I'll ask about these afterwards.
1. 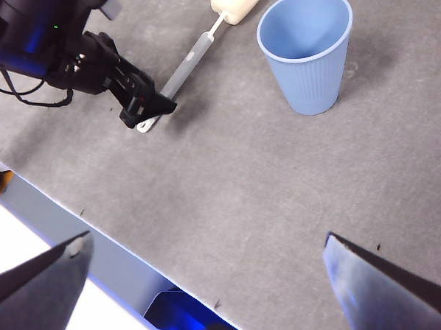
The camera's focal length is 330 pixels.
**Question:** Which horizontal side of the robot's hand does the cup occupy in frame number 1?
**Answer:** right

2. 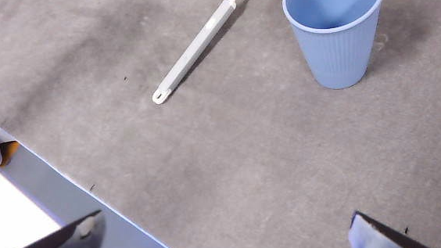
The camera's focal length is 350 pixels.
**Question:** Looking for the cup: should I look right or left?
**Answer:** right

